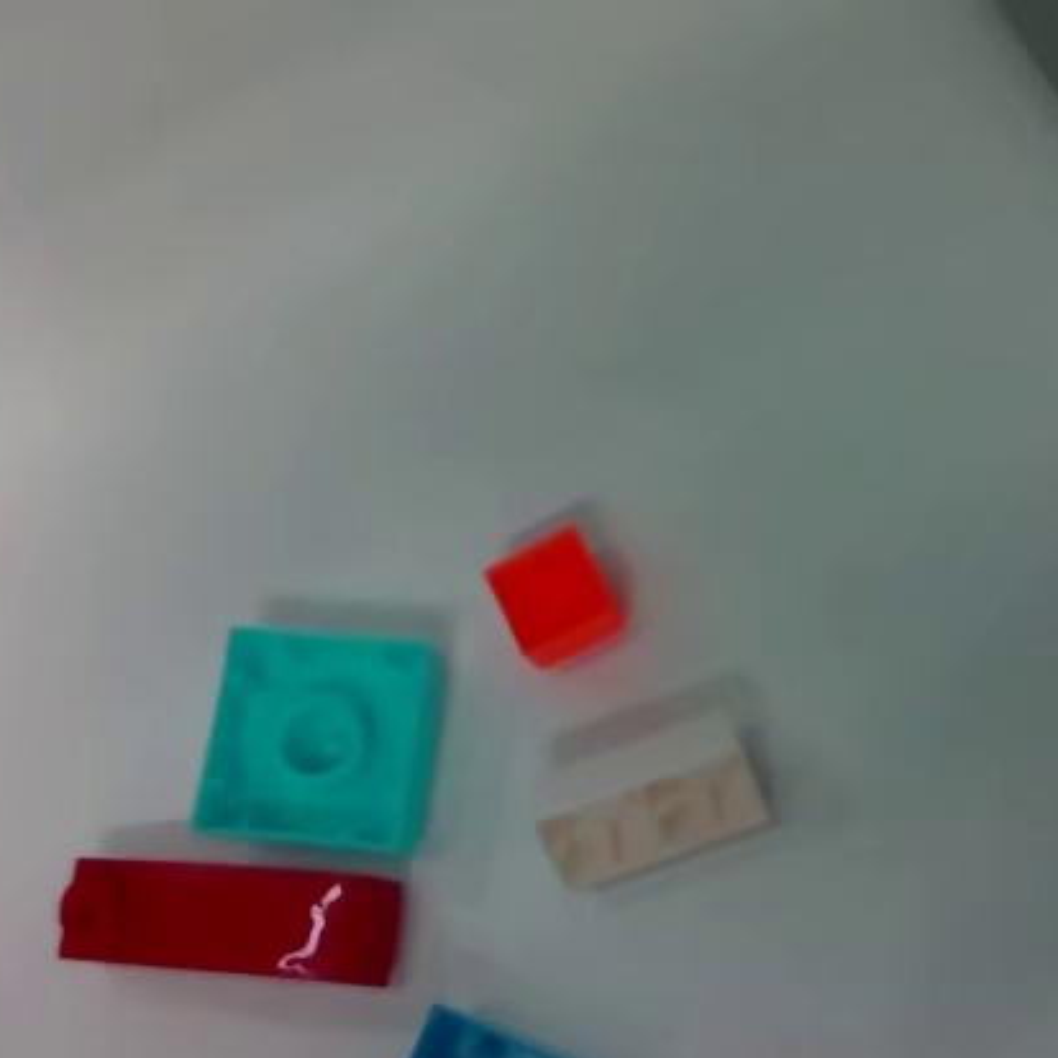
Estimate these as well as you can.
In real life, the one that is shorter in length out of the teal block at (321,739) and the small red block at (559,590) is the small red block.
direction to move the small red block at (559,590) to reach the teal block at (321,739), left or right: left
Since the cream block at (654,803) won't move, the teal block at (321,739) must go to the right in the image to meet it.
